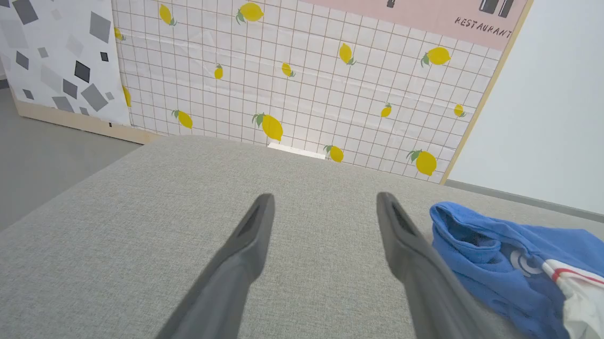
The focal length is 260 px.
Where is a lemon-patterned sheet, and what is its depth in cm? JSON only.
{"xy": [347, 86], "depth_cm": 82.8}
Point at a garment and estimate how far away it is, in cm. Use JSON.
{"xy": [527, 267], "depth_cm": 22.9}
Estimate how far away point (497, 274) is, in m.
0.228
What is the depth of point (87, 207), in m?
0.283
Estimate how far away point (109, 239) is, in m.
0.249
